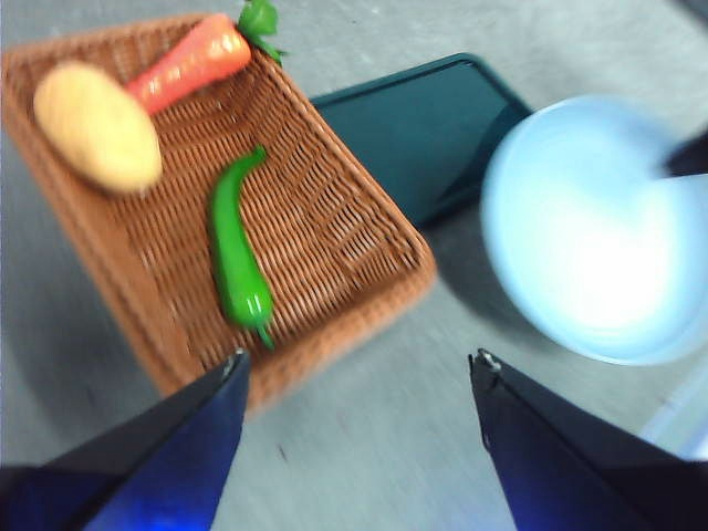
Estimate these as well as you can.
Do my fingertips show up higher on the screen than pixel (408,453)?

Yes.

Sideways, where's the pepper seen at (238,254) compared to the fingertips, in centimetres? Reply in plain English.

The side-to-side move that centers the gripper on the pepper seen at (238,254) is 8 centimeters left.

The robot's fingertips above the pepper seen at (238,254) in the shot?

No.

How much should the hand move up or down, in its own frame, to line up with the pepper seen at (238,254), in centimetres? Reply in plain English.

For the arm to point straight at the pepper seen at (238,254), its up/down shift in gripper coordinates is 4 centimeters down.

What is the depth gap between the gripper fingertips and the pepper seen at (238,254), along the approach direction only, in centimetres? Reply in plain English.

The axial distance from the jaws to the pepper seen at (238,254) is 20 centimeters.

